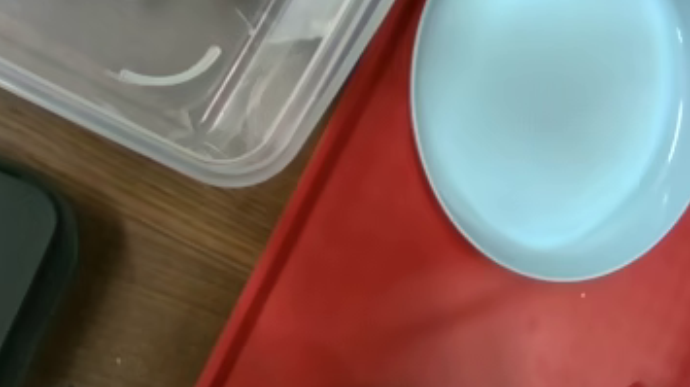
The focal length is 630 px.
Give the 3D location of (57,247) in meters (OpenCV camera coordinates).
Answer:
(-0.108, 0.021, 0.246)

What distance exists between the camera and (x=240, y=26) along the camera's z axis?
254 mm

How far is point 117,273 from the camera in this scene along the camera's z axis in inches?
10.09

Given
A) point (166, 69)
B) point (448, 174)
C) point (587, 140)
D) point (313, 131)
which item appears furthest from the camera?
point (587, 140)

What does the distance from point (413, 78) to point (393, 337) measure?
0.120 m

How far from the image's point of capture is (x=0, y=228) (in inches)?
9.40

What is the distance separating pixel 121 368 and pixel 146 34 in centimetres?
13.3

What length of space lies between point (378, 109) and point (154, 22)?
0.098 meters

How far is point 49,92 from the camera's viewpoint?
0.234 m

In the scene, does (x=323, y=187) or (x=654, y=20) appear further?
(x=654, y=20)

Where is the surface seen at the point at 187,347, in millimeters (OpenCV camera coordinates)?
(-65, 64, 269)

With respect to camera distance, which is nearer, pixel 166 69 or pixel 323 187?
pixel 166 69

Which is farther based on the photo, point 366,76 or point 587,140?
point 587,140

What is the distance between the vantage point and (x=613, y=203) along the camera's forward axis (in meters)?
0.328

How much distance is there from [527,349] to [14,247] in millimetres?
242

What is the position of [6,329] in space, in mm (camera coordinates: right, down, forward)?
(-126, 51, 243)

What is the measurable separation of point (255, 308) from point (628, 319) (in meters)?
0.214

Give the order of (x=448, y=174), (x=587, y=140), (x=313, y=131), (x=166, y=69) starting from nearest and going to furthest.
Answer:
(x=166, y=69) < (x=313, y=131) < (x=448, y=174) < (x=587, y=140)

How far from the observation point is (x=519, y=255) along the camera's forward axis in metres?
0.308

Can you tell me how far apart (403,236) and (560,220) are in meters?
0.089

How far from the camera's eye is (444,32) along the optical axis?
28.5 cm

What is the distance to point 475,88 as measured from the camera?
29.4 centimetres

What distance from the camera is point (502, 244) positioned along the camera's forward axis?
0.305 meters
